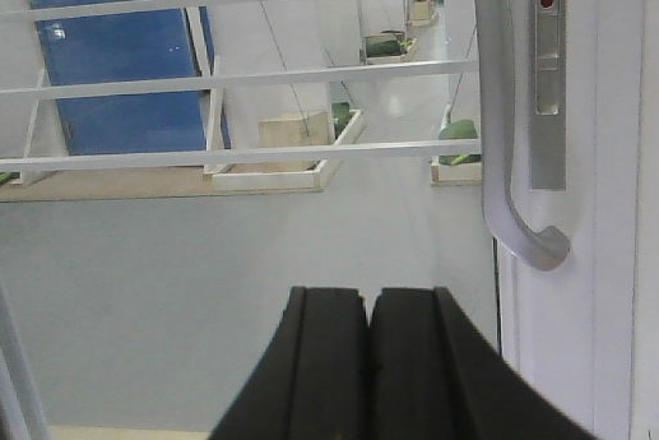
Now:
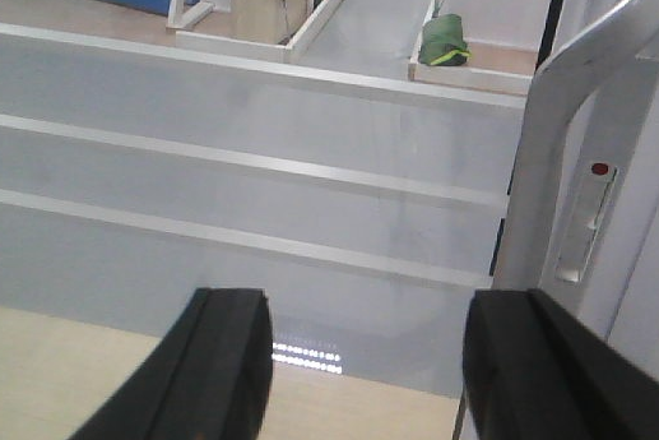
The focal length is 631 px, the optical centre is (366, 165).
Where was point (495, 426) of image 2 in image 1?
on the gripper
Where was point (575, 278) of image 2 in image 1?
[555, 112]
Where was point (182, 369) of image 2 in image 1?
on the gripper
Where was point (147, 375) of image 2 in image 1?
on the gripper
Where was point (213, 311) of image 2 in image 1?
on the gripper
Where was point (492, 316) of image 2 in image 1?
on the gripper
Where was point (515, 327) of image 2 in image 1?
on the gripper
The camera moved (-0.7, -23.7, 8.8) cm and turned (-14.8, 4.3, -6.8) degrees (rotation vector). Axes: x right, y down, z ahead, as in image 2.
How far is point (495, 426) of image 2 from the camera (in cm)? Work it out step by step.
In image 1: it moves with the camera, so can't triangulate
Estimated depth ≈ 9.2 cm
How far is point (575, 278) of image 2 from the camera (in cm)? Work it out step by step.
In image 1: (555, 112)
Lens distortion: small
Corrected for the turn = (555, 112) rotated by (14.8, -4.3, 6.8) degrees = (528, -35)
Parallax in y = -35 - 278 = -313 px
Pixels from centre = -35 - 165 = -200 px
Depth = (focal length * move down - pixels from centre * move ahead) / parallax = (631 * (-23.7) - (-200) * 8.8) / (-313) = (-14954.7 - (-1760)) / (-313) = -13194.7 / (-313) = 42.2 cm
